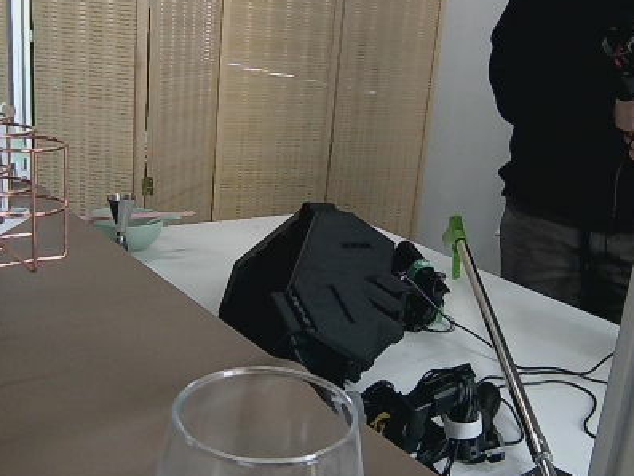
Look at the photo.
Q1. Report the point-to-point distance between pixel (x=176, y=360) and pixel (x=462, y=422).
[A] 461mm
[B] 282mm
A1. B

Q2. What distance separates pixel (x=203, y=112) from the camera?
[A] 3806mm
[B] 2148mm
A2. B

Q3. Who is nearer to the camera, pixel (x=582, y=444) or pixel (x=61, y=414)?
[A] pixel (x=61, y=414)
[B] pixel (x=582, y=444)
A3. A

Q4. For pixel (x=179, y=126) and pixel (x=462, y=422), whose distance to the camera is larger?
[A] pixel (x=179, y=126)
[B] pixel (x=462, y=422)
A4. A

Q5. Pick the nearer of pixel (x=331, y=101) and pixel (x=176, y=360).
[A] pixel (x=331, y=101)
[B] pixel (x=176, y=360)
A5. B

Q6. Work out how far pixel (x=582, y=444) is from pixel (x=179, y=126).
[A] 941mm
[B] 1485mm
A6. B

